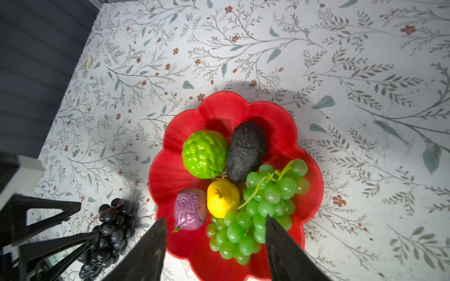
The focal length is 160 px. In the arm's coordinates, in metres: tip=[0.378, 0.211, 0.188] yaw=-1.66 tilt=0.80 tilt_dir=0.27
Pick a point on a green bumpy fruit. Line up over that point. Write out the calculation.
Green bumpy fruit: pixel (205, 147)
Where the gripper would land: (247, 204)
Error right in the image ≈ -0.052 m
Error up in the image ≈ 0.070 m
Image right, in the arm's axes = (cos(yaw), sin(yaw)) = (cos(-1.66), sin(-1.66)) = (-0.089, -0.996)
Image up, in the arm's axes = (-sin(yaw), cos(yaw)) = (0.996, -0.089)
Move = error right × image right + error up × image up = -0.052 × (-0.089, -0.996) + 0.070 × (0.996, -0.089) = (0.074, 0.046) m
New position = tip + move = (0.378, 0.211) + (0.074, 0.046) = (0.452, 0.257) m
Length of the move = √(0.074² + 0.046²) = 0.087 m
Lined up to begin with (within 0.02 m)? 0.087 ≥ 0.02, so no
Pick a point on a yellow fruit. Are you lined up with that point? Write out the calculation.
Yellow fruit: pixel (222, 193)
Where the gripper would land: (247, 204)
Error right in the image ≈ -0.033 m
Error up in the image ≈ 0.011 m
Image right, in the arm's axes = (cos(yaw), sin(yaw)) = (cos(-1.66), sin(-1.66)) = (-0.089, -0.996)
Image up, in the arm's axes = (-sin(yaw), cos(yaw)) = (0.996, -0.089)
Move = error right × image right + error up × image up = -0.033 × (-0.089, -0.996) + 0.011 × (0.996, -0.089) = (0.014, 0.032) m
New position = tip + move = (0.378, 0.211) + (0.014, 0.032) = (0.392, 0.243) m
Length of the move = √(0.014² + 0.032²) = 0.035 m
Lined up (within 0.02 m)? 0.035 ≥ 0.02, so no
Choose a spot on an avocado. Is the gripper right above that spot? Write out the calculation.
Avocado: pixel (247, 149)
Where the gripper would land: (247, 204)
Error right in the image ≈ 0.004 m
Error up in the image ≈ 0.066 m
Image right, in the arm's axes = (cos(yaw), sin(yaw)) = (cos(-1.66), sin(-1.66)) = (-0.089, -0.996)
Image up, in the arm's axes = (-sin(yaw), cos(yaw)) = (0.996, -0.089)
Move = error right × image right + error up × image up = 0.004 × (-0.089, -0.996) + 0.066 × (0.996, -0.089) = (0.065, -0.010) m
New position = tip + move = (0.378, 0.211) + (0.065, -0.010) = (0.443, 0.201) m
Length of the move = √(0.065² + (-0.010)²) = 0.066 m
Lined up (within 0.02 m)? 0.066 ≥ 0.02, so no
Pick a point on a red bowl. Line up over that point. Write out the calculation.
Red bowl: pixel (224, 110)
Where the gripper would land: (247, 204)
Error right in the image ≈ -0.034 m
Error up in the image ≈ 0.134 m
Image right, in the arm's axes = (cos(yaw), sin(yaw)) = (cos(-1.66), sin(-1.66)) = (-0.089, -0.996)
Image up, in the arm's axes = (-sin(yaw), cos(yaw)) = (0.996, -0.089)
Move = error right × image right + error up × image up = -0.034 × (-0.089, -0.996) + 0.134 × (0.996, -0.089) = (0.136, 0.022) m
New position = tip + move = (0.378, 0.211) + (0.136, 0.022) = (0.514, 0.233) m
Length of the move = √(0.136² + 0.022²) = 0.138 m
Lined up to begin with (within 0.02 m)? 0.138 ≥ 0.02, so no
